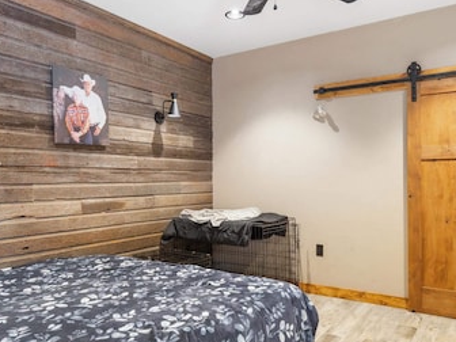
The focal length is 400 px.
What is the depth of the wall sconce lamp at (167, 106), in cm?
391.8
